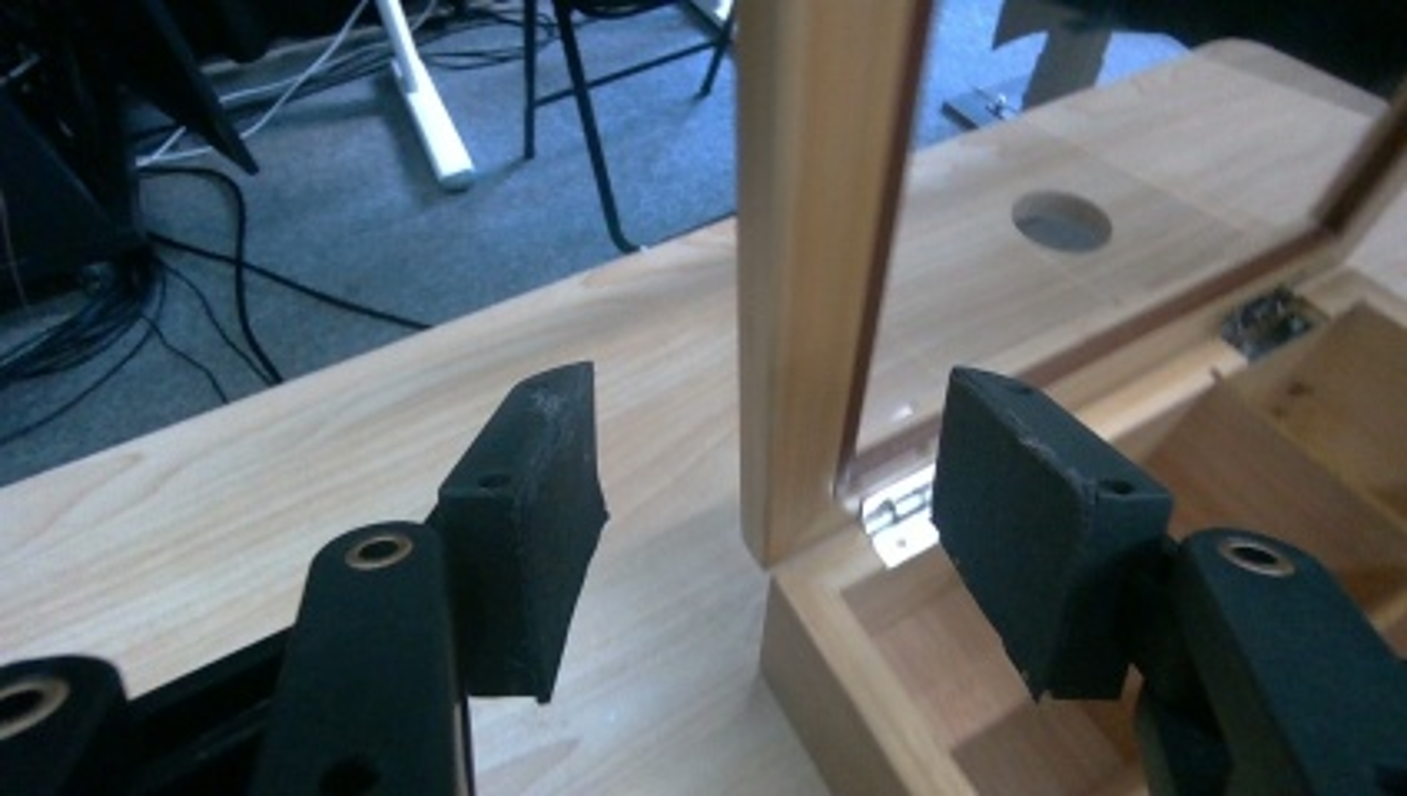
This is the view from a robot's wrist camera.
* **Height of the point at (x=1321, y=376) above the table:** 4 cm
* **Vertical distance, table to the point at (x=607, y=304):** 0 cm
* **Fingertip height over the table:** 15 cm
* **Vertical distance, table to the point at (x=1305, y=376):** 4 cm
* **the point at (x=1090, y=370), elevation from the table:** 8 cm
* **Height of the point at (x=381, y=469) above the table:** 0 cm
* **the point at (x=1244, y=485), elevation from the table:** 5 cm
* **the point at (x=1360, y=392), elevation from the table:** 5 cm
